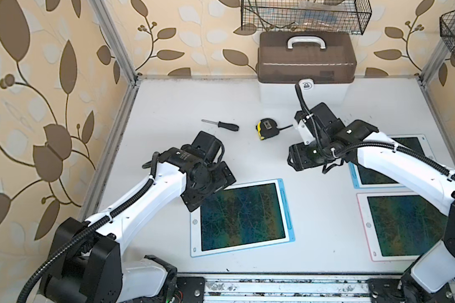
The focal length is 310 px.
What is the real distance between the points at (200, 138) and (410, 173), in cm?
42.5
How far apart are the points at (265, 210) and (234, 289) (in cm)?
21.6
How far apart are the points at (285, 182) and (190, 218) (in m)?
0.299
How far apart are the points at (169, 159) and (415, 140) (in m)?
0.833
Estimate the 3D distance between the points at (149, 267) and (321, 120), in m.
0.462
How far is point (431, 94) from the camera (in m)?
1.240
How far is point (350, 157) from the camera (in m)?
0.605
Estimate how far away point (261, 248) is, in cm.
83.9
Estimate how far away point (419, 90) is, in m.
1.199
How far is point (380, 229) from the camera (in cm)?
85.8
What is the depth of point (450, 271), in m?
0.552
